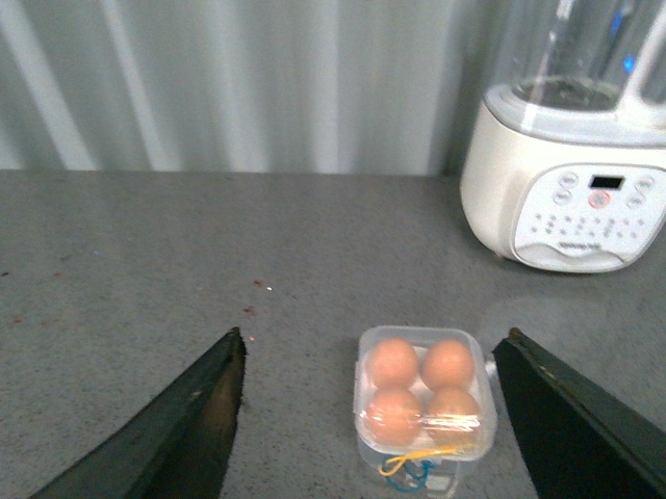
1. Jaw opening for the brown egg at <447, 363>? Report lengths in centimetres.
3.9
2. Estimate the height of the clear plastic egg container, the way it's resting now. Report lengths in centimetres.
6.2
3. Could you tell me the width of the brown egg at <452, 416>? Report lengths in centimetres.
3.7
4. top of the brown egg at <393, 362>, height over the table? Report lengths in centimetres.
6.0
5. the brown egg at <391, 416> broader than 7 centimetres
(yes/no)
no
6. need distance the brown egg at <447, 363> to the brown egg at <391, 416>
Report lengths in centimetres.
6.8
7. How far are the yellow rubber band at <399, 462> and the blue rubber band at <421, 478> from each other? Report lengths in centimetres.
1.9
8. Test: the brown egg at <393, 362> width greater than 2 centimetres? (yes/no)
yes
